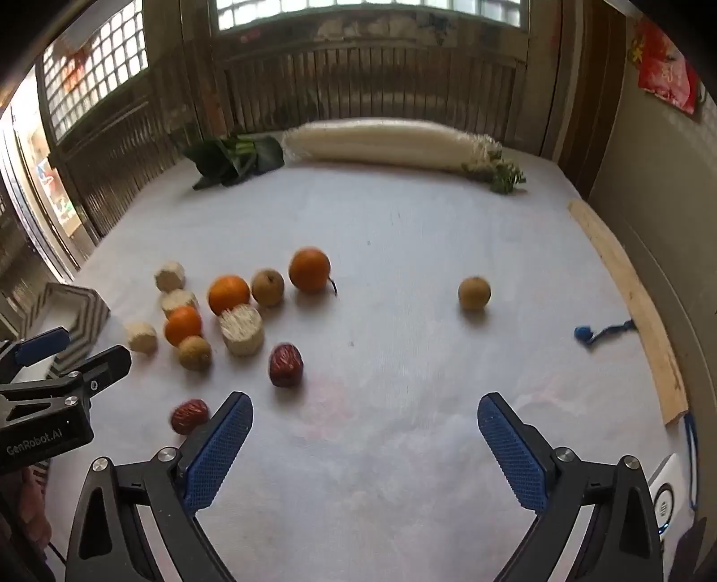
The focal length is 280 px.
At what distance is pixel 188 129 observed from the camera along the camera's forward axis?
45.7cm

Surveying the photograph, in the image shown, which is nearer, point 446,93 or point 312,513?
point 312,513

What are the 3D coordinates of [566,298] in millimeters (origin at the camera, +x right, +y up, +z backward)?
(183, 17, -196)

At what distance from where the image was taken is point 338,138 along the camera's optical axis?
1.055 feet

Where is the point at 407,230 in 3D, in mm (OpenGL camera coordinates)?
(44, 82, -250)

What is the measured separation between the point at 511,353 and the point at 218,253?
0.894ft

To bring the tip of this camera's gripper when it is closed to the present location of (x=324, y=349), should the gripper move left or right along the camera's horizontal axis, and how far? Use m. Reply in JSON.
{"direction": "left", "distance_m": 0.025}

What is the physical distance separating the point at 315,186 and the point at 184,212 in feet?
0.63

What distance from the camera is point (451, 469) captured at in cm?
12.9

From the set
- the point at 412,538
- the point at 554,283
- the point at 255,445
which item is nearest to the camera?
the point at 412,538

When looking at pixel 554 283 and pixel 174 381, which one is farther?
pixel 554 283

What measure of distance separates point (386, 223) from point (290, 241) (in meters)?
0.09

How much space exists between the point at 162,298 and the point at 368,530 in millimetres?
251

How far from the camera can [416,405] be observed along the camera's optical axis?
15.3cm

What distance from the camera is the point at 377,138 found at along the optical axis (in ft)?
1.02

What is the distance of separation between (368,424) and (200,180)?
46.3 centimetres

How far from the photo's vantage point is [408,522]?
0.11 meters

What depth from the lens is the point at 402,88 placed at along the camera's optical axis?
1.314 feet

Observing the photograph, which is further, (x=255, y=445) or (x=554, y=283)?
(x=554, y=283)

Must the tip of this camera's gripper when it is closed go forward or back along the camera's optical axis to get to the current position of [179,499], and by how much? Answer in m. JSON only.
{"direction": "back", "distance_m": 0.083}

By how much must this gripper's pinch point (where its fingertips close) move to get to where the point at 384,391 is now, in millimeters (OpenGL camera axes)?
(13, -7, -30)

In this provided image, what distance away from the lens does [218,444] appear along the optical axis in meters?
0.07

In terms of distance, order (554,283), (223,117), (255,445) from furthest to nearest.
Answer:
(223,117) → (554,283) → (255,445)

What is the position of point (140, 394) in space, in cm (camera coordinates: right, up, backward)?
(-16.9, -5.8, -15.5)

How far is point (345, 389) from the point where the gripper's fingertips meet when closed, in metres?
0.03

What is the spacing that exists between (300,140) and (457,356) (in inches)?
14.33

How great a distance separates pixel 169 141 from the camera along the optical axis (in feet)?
1.56
